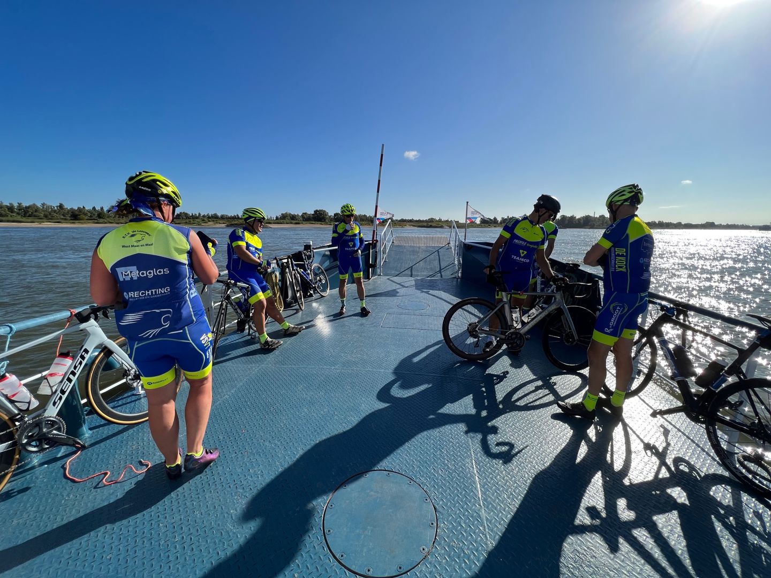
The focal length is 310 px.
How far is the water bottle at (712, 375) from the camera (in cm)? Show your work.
Edges: (724, 363), (701, 387)
Physical size ≈ 22.1 cm
Apparent size = sqrt((724 - 701)^2 + (387 - 363)^2) = 33 px
Depth = focal length * physical size / apparent size = 310 * 22.1 / 33 = 207.6 cm
